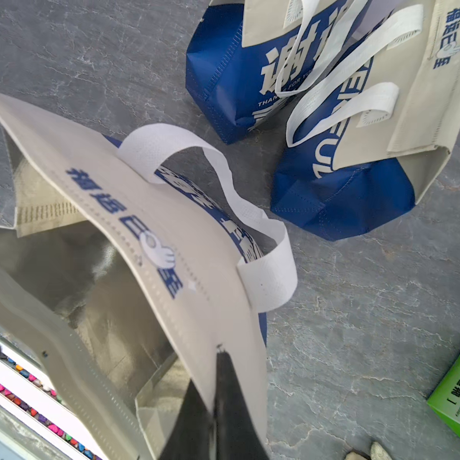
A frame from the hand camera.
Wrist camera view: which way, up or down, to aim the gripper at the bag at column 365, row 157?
Up.
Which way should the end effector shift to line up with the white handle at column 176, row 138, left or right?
Left.
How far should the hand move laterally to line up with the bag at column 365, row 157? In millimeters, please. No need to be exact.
123 millimetres right.
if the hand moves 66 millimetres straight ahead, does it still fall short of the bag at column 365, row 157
Yes.
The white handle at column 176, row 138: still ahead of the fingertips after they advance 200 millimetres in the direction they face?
No.
